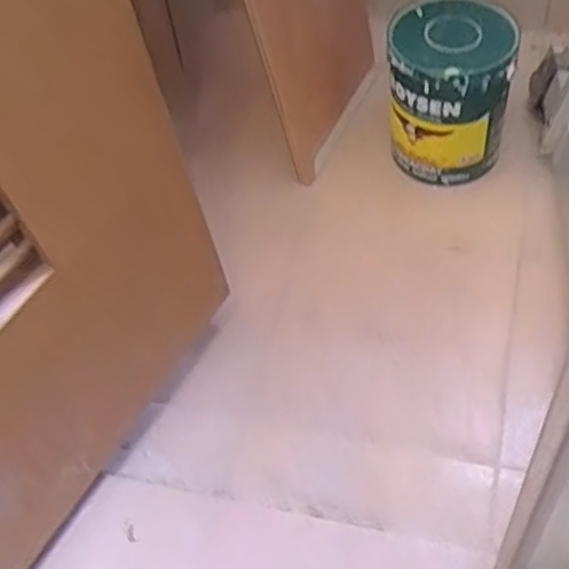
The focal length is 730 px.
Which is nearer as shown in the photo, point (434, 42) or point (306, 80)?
point (434, 42)

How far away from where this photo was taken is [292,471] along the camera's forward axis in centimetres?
83.7

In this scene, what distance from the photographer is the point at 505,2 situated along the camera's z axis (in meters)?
1.170

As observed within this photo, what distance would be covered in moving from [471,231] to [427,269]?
3.71 inches

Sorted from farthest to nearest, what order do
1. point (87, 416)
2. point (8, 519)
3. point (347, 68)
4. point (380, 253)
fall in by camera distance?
point (347, 68) → point (380, 253) → point (87, 416) → point (8, 519)

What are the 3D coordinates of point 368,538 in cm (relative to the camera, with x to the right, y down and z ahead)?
(9.0, 27.2, 78.2)

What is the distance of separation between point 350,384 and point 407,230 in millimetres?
253

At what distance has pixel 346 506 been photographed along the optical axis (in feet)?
2.640

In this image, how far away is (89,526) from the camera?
0.821m

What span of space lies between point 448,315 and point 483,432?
159mm

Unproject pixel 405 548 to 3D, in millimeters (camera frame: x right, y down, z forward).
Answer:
(129, 280, 771)

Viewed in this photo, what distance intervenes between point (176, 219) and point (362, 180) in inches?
15.18

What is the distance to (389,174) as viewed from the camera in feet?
3.502

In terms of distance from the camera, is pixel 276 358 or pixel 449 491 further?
pixel 276 358

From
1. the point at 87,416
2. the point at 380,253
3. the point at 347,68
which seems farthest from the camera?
the point at 347,68

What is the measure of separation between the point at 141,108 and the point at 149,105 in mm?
12

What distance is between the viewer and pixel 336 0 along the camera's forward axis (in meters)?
1.023

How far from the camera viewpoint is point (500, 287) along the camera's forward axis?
952mm

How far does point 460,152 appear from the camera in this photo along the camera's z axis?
0.997m

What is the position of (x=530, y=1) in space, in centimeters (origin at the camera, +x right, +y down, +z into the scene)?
(40.0, -45.9, 116.0)

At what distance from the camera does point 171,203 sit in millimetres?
754

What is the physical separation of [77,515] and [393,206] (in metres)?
0.570

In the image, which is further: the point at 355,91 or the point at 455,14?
the point at 355,91
